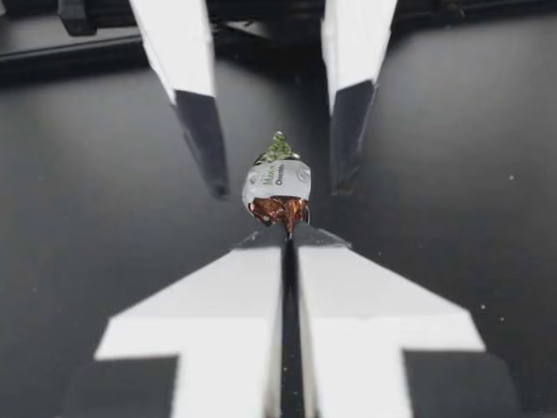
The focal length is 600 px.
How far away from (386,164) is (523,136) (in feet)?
0.342

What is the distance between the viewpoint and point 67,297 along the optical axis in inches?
15.74

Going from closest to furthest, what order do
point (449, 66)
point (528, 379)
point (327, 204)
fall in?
point (528, 379), point (327, 204), point (449, 66)

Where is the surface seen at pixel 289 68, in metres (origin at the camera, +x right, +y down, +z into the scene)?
(0.011, -0.133, 0.565)

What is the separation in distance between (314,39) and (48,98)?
267 millimetres

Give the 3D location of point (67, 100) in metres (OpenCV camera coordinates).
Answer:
(-0.205, -0.105, 0.588)

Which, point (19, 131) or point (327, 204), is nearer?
point (327, 204)

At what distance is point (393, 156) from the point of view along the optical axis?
448 mm

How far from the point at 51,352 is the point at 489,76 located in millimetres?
397

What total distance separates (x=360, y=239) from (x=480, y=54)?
24.3 centimetres

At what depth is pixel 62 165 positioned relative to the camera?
51.0cm

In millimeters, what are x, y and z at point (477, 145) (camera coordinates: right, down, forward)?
(148, -48, 441)

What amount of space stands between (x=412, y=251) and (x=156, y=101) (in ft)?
0.972

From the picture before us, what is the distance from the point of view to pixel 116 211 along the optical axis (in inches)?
17.89

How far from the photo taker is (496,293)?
34.5cm

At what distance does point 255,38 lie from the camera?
0.599m

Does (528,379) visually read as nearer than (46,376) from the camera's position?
Yes

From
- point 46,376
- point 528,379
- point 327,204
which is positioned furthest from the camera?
point 327,204

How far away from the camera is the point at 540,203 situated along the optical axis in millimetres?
389

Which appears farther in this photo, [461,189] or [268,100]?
[268,100]

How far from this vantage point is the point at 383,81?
20.55 inches

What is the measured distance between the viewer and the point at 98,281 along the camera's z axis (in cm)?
40.5

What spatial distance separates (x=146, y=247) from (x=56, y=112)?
0.228 metres
